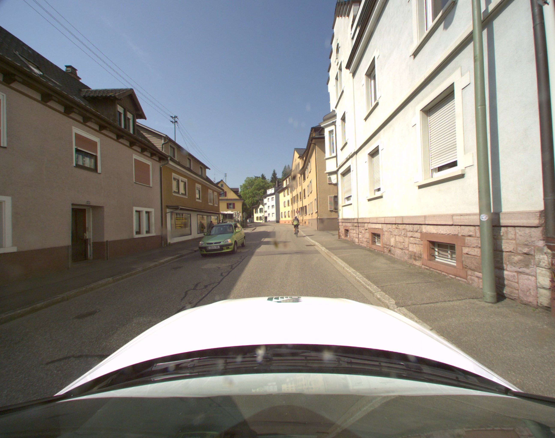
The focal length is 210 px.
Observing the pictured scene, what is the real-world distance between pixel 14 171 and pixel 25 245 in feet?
6.66

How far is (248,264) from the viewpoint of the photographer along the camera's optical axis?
277 inches

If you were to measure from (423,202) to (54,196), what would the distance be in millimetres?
10806

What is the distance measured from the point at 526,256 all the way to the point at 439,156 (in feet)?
8.87

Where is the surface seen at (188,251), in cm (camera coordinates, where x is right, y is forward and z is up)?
(-506, 1128, -182)

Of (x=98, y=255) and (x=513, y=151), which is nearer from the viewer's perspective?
(x=513, y=151)

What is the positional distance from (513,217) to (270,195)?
74.0 meters

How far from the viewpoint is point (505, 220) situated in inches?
124

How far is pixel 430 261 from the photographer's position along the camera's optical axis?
497cm

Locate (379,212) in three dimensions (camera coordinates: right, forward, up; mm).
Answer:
(3584, 7602, 198)

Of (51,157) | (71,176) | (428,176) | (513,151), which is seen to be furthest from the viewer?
(71,176)

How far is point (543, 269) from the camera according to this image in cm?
265

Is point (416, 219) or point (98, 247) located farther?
point (98, 247)

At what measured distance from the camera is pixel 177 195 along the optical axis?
14686 millimetres

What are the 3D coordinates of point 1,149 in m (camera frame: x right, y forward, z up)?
(-7.18, 5.33, 1.73)

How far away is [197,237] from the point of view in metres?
18.1

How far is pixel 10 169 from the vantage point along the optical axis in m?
5.50

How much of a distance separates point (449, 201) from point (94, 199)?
1132cm

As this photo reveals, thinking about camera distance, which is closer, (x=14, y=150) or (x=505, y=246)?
(x=505, y=246)

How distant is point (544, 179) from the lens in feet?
8.72

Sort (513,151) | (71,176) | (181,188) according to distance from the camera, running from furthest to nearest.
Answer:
(181,188) > (71,176) > (513,151)

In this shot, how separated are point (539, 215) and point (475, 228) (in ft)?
2.43

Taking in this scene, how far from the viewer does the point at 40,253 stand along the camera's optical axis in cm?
619
